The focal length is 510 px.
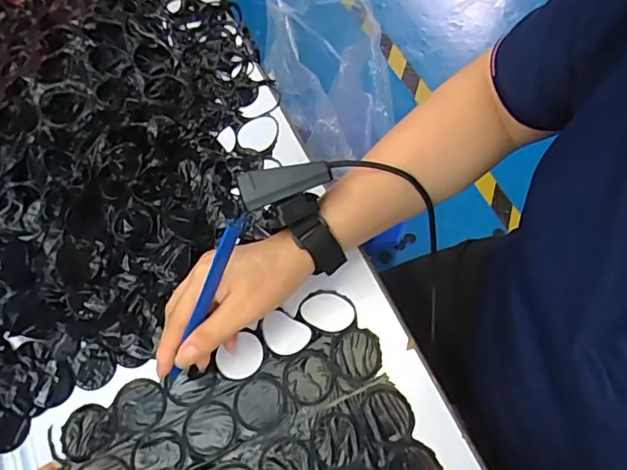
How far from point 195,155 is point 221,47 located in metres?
0.136

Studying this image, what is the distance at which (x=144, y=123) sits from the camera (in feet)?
1.527

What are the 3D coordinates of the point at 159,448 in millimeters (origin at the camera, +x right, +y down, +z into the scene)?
(-117, 161, 385)

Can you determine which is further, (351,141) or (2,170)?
(351,141)

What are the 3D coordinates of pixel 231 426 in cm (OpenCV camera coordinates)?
(-6.3, 14.7, 39.0)

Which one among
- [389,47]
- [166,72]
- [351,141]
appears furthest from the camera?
[389,47]

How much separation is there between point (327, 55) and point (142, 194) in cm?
65.7

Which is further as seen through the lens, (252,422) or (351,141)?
(351,141)

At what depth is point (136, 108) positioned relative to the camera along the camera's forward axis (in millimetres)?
479

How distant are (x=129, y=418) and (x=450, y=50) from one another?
1.338 m

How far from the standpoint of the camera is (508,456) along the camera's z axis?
0.452 metres

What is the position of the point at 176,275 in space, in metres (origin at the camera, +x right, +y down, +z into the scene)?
(-0.113, 0.033, 0.418)

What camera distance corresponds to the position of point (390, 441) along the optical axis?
38.1 cm

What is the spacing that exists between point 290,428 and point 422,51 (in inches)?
50.72

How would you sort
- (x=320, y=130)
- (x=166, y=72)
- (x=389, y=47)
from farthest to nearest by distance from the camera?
(x=389, y=47) → (x=320, y=130) → (x=166, y=72)

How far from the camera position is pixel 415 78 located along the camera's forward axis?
1.378 m

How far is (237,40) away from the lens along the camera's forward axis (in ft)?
1.773

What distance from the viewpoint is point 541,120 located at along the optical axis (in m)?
0.369

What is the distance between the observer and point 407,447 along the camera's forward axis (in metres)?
0.378

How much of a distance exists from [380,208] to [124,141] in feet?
0.786

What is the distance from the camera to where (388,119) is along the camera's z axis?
0.859m

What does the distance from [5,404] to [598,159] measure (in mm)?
446

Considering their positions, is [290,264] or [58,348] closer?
[290,264]
